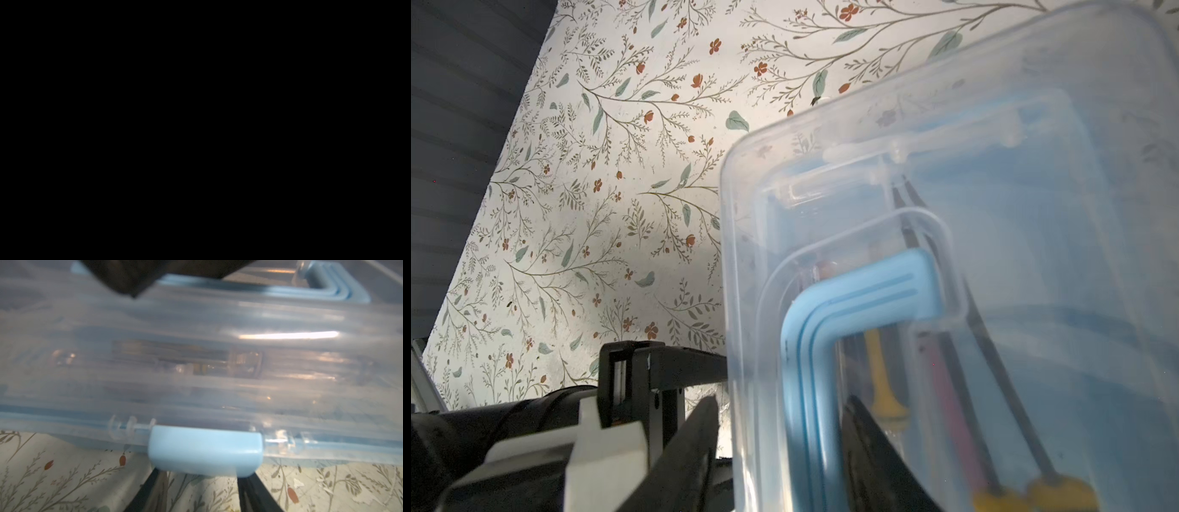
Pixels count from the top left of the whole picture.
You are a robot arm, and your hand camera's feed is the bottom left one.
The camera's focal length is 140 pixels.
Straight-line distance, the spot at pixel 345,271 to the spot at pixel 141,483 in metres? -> approximately 0.179 m
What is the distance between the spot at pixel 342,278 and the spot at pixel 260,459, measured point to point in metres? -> approximately 0.079 m
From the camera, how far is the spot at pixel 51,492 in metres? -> approximately 0.114 m
